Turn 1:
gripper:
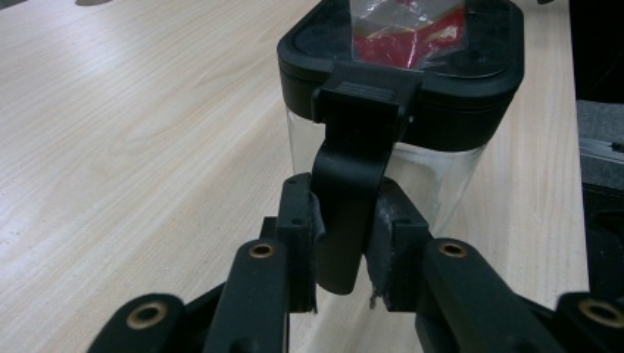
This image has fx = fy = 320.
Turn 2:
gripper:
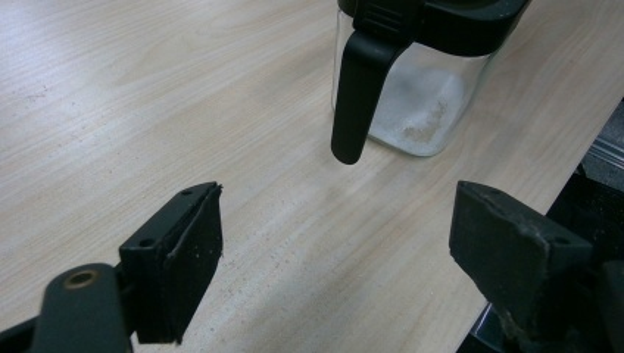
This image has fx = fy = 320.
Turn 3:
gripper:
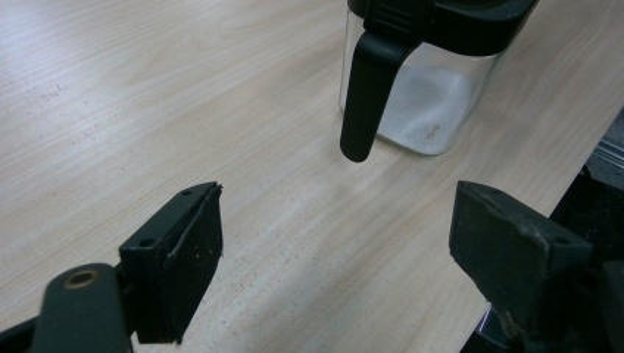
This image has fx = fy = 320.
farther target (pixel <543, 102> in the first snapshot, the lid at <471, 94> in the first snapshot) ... Pixel <543, 102> in the first snapshot.
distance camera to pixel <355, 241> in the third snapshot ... 0.150 metres.
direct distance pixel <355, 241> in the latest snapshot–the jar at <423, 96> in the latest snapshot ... 0.076 metres.
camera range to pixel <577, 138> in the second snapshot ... 0.191 metres.
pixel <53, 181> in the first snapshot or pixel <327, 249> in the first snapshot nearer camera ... Pixel <327, 249> in the first snapshot.
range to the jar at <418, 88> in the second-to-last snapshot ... 0.144 metres.
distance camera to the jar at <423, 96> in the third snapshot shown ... 0.151 metres.
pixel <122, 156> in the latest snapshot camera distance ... 0.179 metres.
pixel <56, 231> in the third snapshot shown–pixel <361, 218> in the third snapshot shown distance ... 0.146 metres.
